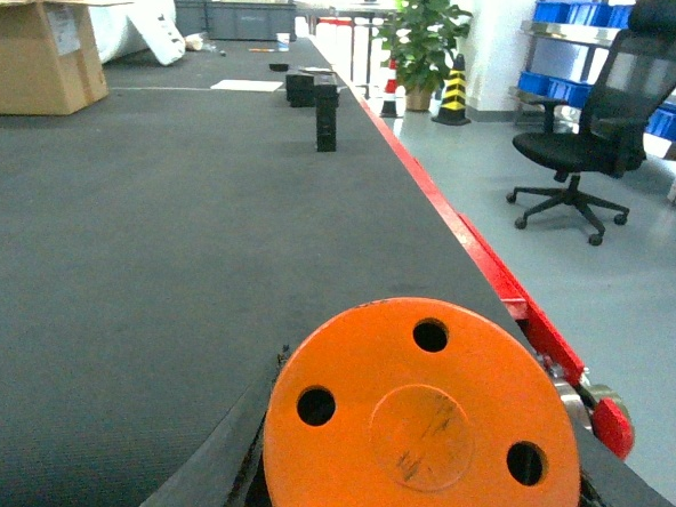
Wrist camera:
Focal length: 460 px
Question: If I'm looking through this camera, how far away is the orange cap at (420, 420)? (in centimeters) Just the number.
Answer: 6.4

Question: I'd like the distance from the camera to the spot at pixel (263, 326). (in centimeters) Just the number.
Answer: 45.5

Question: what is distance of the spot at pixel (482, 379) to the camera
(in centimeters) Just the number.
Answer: 6.6

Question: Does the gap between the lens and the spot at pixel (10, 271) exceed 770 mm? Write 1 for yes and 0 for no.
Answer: 0

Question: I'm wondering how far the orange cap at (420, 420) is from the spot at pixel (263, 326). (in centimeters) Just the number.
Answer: 40.4

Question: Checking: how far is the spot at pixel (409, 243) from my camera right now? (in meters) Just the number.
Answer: 0.619

